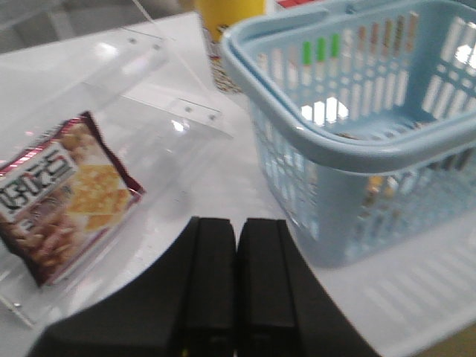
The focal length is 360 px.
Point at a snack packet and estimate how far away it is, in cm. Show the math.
Pixel: (68, 191)
Endpoints: (24, 149), (97, 244)
Size in the image = √((97 − 24)² + (244 − 149)²) = 120 px
Actual size ≈ 12.5 cm
Distance from the camera = focal length × actual size ÷ size in the image = 360 × 12.5 ÷ 120 = 37.5 cm
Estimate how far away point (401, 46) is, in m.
0.467
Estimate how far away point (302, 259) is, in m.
0.094
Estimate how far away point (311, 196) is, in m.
0.329
